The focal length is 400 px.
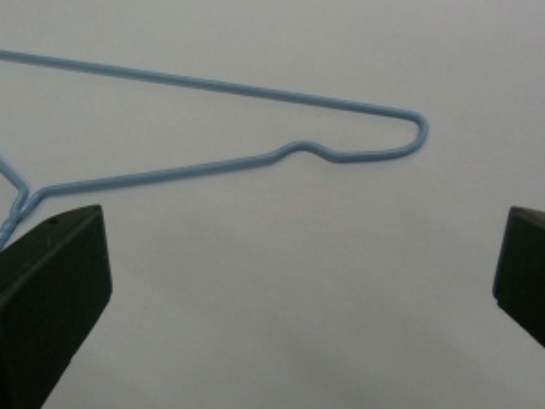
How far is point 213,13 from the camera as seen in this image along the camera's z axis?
293mm

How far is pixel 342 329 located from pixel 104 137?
0.175 m

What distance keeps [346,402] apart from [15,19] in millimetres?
361

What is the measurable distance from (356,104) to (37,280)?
0.205 meters

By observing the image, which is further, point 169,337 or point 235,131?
point 235,131

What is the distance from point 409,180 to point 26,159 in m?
0.220

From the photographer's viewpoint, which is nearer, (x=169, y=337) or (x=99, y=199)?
(x=169, y=337)

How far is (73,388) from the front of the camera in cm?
16.3

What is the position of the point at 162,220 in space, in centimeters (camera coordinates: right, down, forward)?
(-5.7, 0.8, 20.3)

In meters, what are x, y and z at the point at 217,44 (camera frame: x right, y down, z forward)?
(-0.039, -0.112, 0.274)

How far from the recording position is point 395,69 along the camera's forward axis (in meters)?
0.249

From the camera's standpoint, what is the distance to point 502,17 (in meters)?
0.268

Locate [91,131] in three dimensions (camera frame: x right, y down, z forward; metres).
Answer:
(-0.111, -0.045, 0.240)

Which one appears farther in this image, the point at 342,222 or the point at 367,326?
the point at 342,222

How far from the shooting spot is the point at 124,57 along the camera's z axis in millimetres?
274

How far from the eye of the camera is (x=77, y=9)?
309 millimetres

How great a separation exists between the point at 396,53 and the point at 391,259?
0.476 feet

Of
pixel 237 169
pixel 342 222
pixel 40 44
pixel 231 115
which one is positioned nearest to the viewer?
pixel 342 222

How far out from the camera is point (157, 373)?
16.4 cm

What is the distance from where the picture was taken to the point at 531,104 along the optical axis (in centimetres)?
22.7

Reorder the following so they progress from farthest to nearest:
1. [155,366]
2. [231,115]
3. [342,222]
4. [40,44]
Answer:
[40,44], [231,115], [342,222], [155,366]

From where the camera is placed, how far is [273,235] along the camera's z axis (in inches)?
7.67
